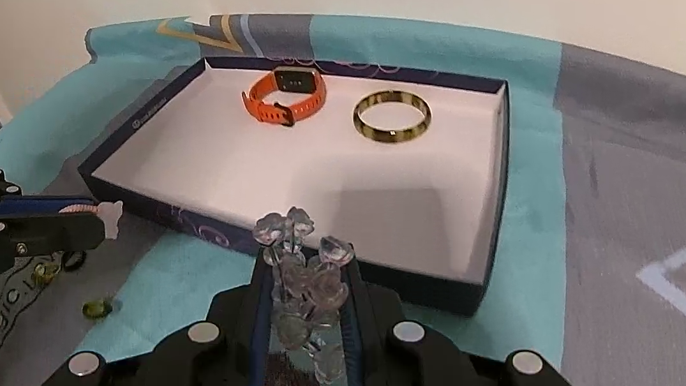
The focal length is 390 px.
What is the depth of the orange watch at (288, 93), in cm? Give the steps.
True span ≈ 7.1 cm
Opposite edges: (250, 114), (321, 77)
Span in pixels = √((321 - 250)² + (114 - 77)²) = 80 px
Distance from the camera = focal length × true span / span in pixels = 390 × 7.1 / 80 = 34.6 cm
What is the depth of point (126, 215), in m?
0.275
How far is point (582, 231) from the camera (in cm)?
19.4
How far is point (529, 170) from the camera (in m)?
0.241
